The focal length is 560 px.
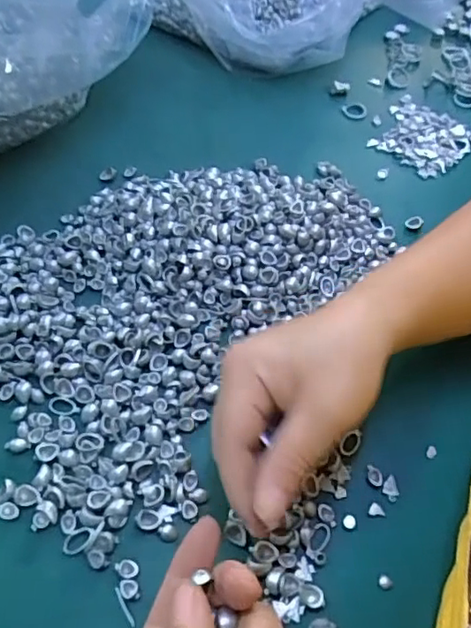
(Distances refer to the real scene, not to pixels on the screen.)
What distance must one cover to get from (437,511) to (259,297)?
165 mm

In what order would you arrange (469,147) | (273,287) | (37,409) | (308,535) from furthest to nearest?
1. (469,147)
2. (273,287)
3. (37,409)
4. (308,535)

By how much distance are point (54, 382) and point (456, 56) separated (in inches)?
19.41

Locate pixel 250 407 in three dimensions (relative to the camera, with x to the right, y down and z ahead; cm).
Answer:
(0.7, 4.2, 25.7)

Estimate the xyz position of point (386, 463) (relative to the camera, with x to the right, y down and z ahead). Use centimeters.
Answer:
(8.6, 8.4, 32.1)

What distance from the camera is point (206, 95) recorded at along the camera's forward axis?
1.728ft

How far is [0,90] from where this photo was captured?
1.287ft

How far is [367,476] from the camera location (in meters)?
0.316

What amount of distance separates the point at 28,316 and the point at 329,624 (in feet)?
0.787

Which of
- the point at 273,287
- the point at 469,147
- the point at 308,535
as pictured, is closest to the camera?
the point at 308,535

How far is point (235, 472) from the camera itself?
0.257 meters

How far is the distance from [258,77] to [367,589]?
0.438m

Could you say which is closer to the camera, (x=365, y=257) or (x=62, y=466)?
(x=62, y=466)

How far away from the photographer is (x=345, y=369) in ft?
0.853

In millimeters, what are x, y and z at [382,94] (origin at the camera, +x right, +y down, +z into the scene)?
(139, -209, 508)

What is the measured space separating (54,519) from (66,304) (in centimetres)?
13.3

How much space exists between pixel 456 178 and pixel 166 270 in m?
0.262

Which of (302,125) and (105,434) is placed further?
(302,125)

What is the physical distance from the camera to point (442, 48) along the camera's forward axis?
21.59 inches

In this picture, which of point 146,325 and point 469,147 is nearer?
point 146,325

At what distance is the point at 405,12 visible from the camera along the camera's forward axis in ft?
1.870

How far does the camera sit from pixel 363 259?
1.294 feet

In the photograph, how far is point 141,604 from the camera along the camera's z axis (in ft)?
0.917
